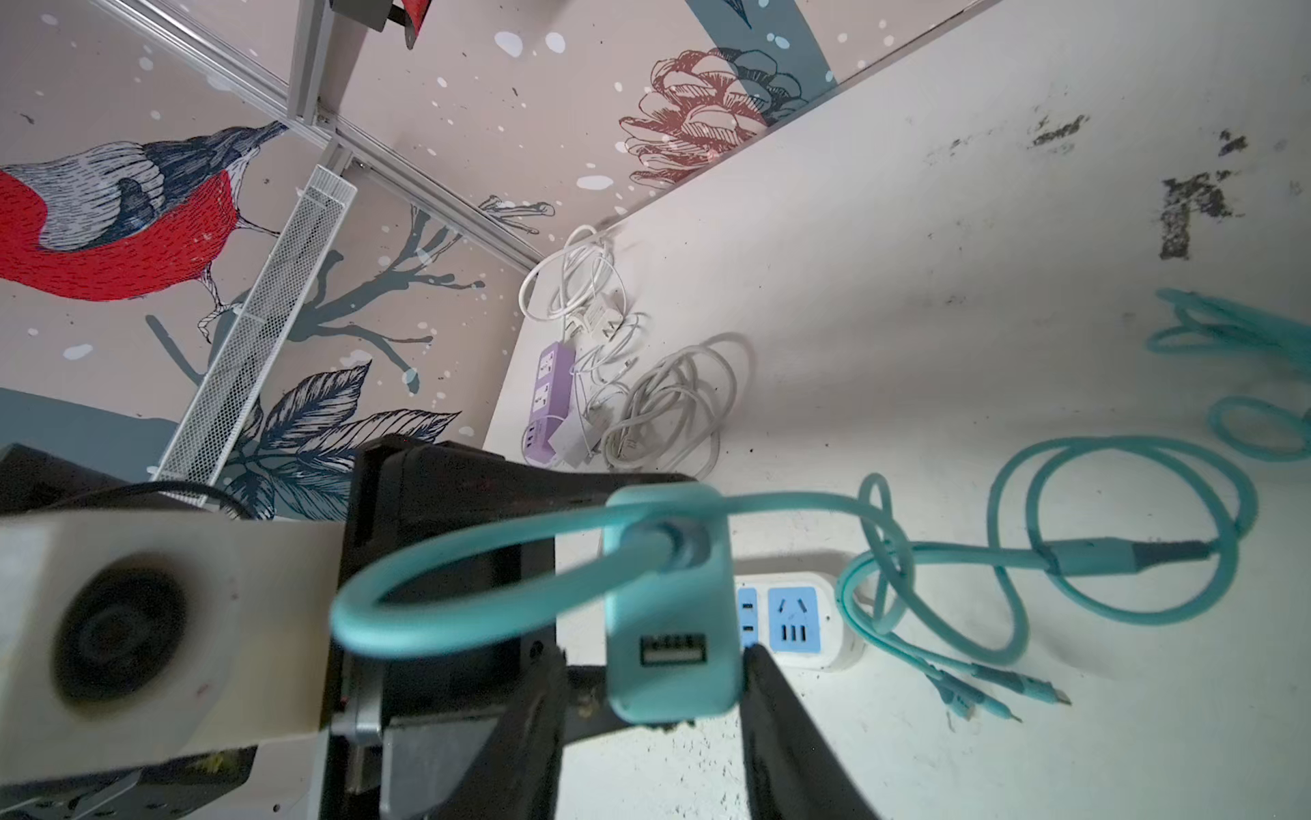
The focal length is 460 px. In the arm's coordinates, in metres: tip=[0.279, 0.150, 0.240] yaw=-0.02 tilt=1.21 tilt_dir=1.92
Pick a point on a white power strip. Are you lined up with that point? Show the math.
White power strip: pixel (789, 619)
Spot straight below the gripper: (648, 666)
Gap right in the picture: about -0.074 m (measured in the arm's xy plane; from this camera angle, the point appears right of the landing spot)
Gap up in the picture: about 0.044 m
Picture right, in the arm's axes = (cos(yaw), sin(yaw)) = (cos(-0.02), sin(-0.02)) = (1.000, -0.020)
Picture up, in the arm's axes = (-sin(yaw), cos(yaw)) = (0.020, 1.000)
Move = gap right * picture right + gap up * picture up = -0.074 * (1.000, -0.020) + 0.044 * (0.020, 1.000) = (-0.073, 0.045) m
Goal = tip + move = (0.279, 0.150) + (-0.073, 0.045) = (0.206, 0.195) m
Distance to move = sqrt((-0.073)^2 + 0.045^2) = 0.086 m
Lined up (within 0.02 m)? 0.086 >= 0.02, so no
